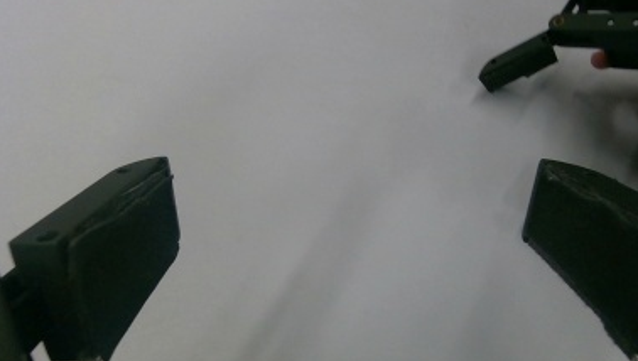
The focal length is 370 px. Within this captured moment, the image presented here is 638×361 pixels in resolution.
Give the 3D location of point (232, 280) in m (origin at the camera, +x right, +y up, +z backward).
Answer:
(-0.043, -0.050, -0.183)

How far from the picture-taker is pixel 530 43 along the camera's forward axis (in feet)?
0.67

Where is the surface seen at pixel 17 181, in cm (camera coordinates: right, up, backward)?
(-16.6, 0.0, -20.4)

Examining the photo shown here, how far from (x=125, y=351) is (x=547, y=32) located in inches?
10.70

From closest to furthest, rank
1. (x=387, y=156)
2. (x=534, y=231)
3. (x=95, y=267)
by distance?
(x=95, y=267)
(x=534, y=231)
(x=387, y=156)

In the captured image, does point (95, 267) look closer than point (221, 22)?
Yes

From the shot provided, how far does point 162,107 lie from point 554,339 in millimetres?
247

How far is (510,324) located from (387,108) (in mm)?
135

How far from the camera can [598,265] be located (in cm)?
7.0

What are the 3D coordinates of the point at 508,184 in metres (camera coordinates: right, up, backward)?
(0.108, -0.002, -0.206)

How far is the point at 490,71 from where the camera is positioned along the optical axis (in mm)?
214

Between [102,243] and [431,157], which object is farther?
[431,157]

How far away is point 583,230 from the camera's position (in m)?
0.07

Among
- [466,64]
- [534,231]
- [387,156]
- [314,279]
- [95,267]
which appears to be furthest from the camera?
[466,64]

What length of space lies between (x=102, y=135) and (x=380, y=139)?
16.3 cm

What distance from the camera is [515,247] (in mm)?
192

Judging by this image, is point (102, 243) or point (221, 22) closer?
point (102, 243)

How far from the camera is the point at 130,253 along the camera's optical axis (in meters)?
0.07

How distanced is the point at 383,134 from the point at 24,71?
0.23 metres

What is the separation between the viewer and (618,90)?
23.5 centimetres

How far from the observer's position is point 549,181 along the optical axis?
8.1 cm

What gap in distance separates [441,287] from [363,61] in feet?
0.48

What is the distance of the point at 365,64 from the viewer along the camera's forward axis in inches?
9.42
